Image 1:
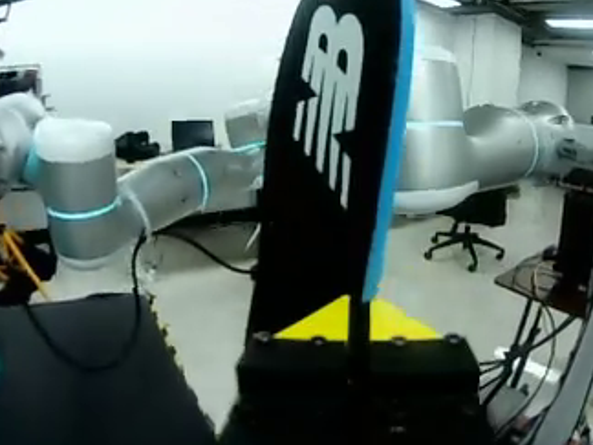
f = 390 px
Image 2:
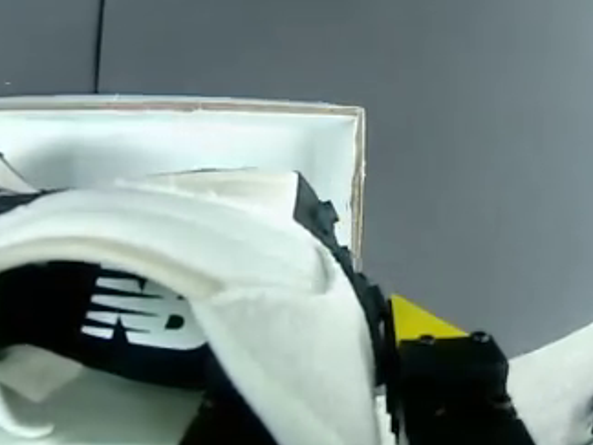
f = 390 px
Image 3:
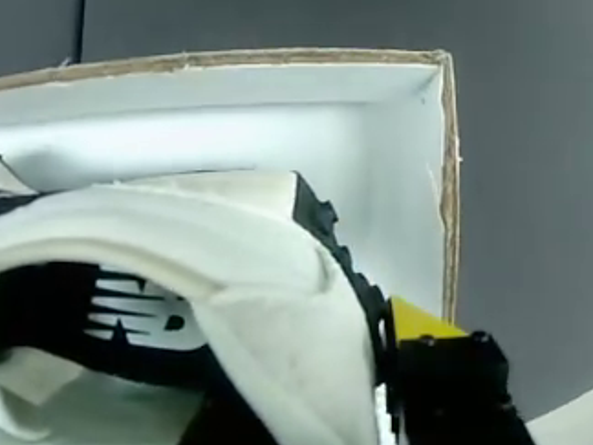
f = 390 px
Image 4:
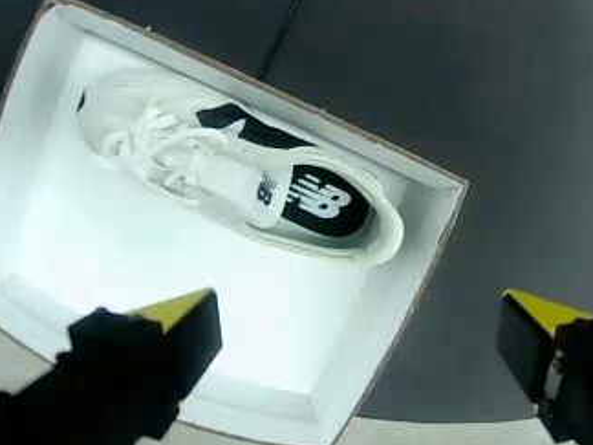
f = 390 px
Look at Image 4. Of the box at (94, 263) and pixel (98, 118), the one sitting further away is the box at (94, 263).
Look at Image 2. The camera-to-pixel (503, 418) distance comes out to 7 centimeters.
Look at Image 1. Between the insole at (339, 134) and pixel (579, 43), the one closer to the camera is the insole at (339, 134).
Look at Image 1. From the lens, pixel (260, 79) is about 316 centimeters away.
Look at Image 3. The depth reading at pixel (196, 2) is 19 centimeters.
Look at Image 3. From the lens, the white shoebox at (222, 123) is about 18 centimeters away.
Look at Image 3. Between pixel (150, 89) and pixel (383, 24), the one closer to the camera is pixel (150, 89).
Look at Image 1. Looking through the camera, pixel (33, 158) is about 36 centimeters away.
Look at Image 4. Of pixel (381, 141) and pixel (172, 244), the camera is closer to pixel (381, 141).
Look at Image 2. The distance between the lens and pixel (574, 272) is 40 centimeters.
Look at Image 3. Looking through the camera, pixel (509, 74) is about 21 centimeters away.
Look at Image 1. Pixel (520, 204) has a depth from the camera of 431 centimeters.
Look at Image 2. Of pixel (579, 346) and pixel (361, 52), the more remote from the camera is pixel (579, 346).
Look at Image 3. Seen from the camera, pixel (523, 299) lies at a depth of 26 centimeters.
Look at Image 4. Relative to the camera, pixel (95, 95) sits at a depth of 28 centimeters.
